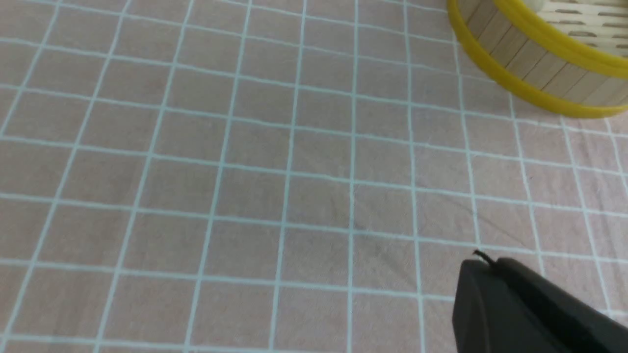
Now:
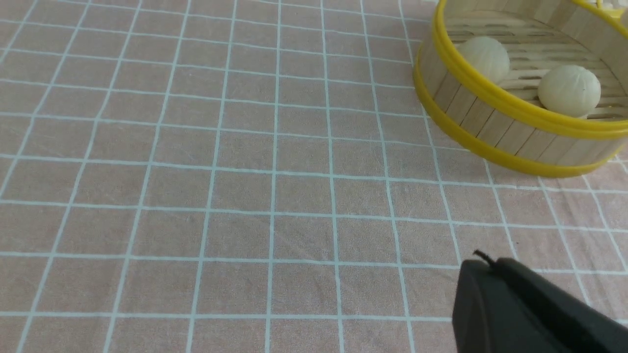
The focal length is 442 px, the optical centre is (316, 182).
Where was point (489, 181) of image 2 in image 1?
[511, 115]
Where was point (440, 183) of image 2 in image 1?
[462, 112]
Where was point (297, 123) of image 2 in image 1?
[322, 38]
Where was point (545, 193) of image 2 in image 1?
[565, 132]
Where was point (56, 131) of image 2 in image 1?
[79, 22]
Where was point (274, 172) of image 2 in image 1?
[297, 86]
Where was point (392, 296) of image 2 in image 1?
[403, 215]
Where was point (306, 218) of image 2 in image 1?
[326, 134]
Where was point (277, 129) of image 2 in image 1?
[302, 41]
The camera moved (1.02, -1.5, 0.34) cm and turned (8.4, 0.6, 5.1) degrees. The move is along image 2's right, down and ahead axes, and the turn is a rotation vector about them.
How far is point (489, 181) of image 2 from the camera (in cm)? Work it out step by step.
In image 1: (511, 115)
Lens distortion: small
With the camera's turn undone = (511, 115) rotated by (-8.4, -0.6, -5.1) degrees = (499, 164)
Shift in y = 164 − 181 = -17 px
Pixels from centre = 164 − 182 = -18 px
Depth = (focal length × move down − pixels from centre × move ahead) ÷ shift = (442 × (-1.5) − (-18) × 0.34) ÷ (-17) = (-663 − (-6.12)) ÷ (-17) = -656.88 ÷ (-17) = 38.6 cm
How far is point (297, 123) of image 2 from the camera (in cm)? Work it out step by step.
In image 1: (322, 38)
Lens distortion: small
With the camera's turn undone = (322, 38) rotated by (-8.4, -0.6, -5.1) degrees = (308, 107)
Shift in y = 107 − 123 = -16 px
Pixels from centre = 107 − 182 = -75 px
Depth = (focal length × move down − pixels from centre × move ahead) ÷ shift = (442 × (-1.5) − (-75) × 0.34) ÷ (-16) = (-663 − (-25.5)) ÷ (-16) = -637.5 ÷ (-16) = 39.8 cm
